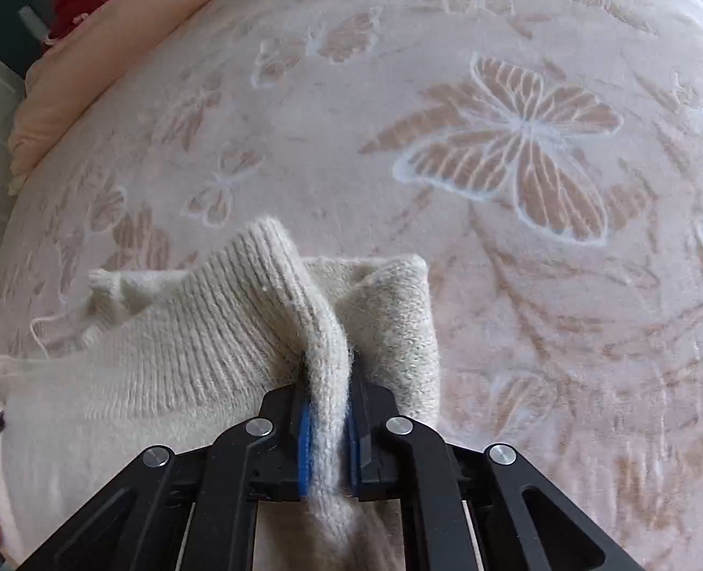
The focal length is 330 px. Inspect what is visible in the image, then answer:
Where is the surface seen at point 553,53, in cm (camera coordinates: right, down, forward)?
(11.9, -13.1, 13.1)

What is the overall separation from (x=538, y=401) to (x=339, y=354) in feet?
0.219

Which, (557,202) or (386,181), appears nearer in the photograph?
(557,202)

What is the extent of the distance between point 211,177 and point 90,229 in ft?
0.504

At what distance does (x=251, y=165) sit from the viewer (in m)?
0.172

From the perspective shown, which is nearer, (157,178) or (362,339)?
(362,339)

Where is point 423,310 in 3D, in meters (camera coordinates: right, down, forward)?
(0.024, 0.008, 0.110)

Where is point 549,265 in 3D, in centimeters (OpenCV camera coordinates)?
(6.9, -0.7, 10.2)

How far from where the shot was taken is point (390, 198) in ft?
0.438

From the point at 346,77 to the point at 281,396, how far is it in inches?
7.02

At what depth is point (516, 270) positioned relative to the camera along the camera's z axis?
10.6 cm

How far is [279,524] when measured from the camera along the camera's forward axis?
3.85 inches

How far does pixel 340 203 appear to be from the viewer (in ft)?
0.463

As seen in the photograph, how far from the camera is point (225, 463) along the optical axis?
0.210 ft

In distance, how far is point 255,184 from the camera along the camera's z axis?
0.541ft

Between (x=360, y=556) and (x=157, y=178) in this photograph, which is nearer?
(x=360, y=556)

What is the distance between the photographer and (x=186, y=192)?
18.7cm

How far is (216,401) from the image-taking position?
0.123m

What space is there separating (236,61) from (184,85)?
0.233ft

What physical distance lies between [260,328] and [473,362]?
79 mm

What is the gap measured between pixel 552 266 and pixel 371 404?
7.6 cm

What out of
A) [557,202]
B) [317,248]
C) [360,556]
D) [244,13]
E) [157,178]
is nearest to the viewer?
[360,556]

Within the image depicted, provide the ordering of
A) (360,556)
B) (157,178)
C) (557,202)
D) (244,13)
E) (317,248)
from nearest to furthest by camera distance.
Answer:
(360,556), (557,202), (317,248), (157,178), (244,13)
